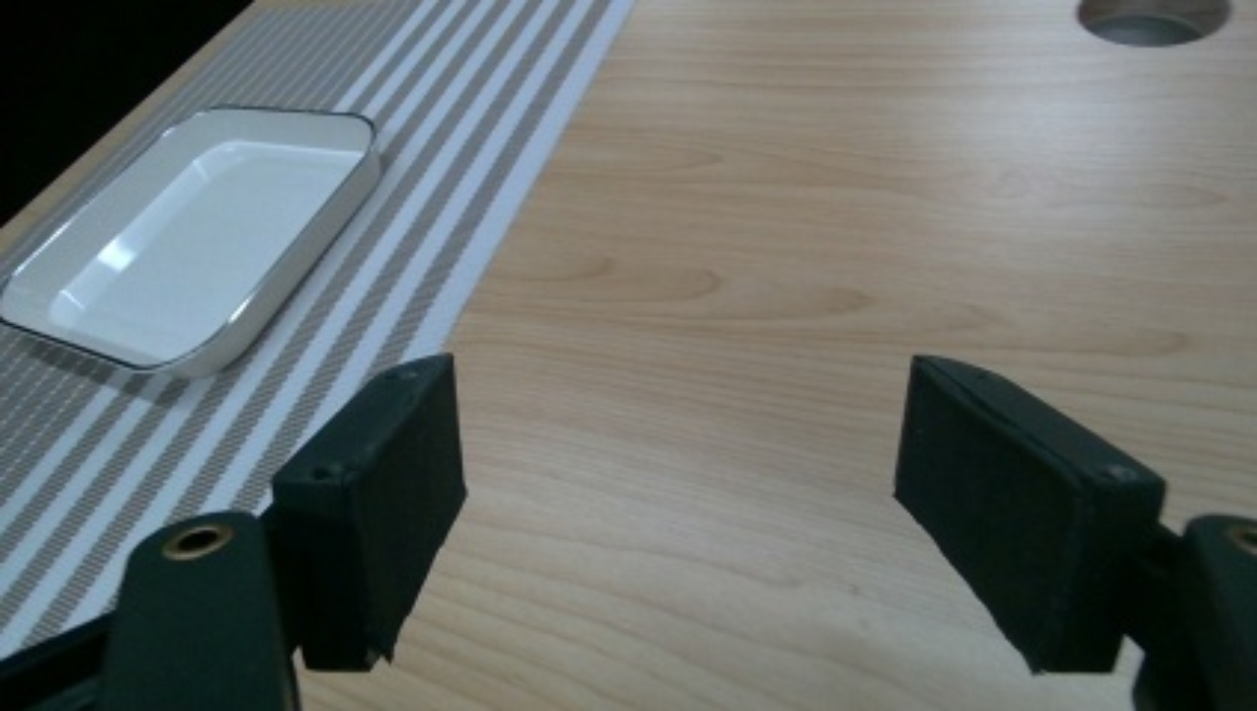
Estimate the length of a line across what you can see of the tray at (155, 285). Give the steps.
True size ≈ 15.4 cm
Edge pixels: (88, 351), (325, 114)
Size in the image = √((325 − 88)² + (351 − 114)²) = 335 px
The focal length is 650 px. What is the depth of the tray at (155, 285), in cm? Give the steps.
Depth = focal length × true size ÷ size in the image = 650 × 15.4 ÷ 335 = 29.9 cm
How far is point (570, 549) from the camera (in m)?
0.184
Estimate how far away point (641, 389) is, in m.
0.208
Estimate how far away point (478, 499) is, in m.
0.200
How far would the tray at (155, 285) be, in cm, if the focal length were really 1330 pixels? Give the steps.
Depth = focal length × true size ÷ size in the image = 1330 × 15.4 ÷ 335 = 61.1 cm
